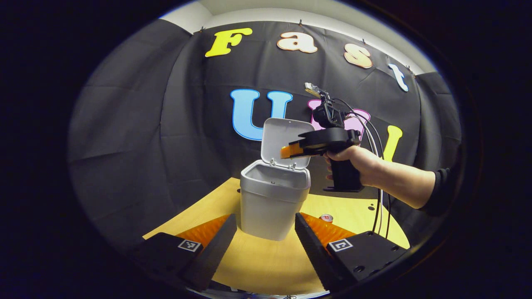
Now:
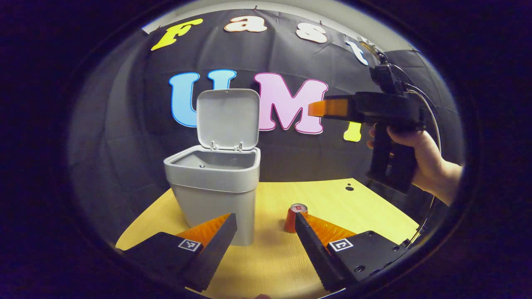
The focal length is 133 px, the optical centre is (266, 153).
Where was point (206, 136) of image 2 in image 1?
[268, 154]
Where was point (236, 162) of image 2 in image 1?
[287, 177]
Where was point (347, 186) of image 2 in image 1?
[370, 205]
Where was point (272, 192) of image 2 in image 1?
[307, 203]
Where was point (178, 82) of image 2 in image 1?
[239, 96]
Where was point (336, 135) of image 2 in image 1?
hidden
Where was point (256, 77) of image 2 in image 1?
[309, 103]
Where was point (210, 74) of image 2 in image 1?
[269, 95]
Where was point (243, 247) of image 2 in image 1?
[276, 242]
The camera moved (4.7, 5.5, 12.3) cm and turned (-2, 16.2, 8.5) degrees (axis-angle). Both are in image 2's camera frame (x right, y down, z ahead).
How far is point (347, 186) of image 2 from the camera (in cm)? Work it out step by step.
Match in image 1: (370, 205)
Lens distortion: too large to triangulate
Estimated depth ~ 69.4 cm
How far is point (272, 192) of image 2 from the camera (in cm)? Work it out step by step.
Match in image 1: (307, 203)
Lens distortion: too large to triangulate
Estimated depth ~ 63.4 cm
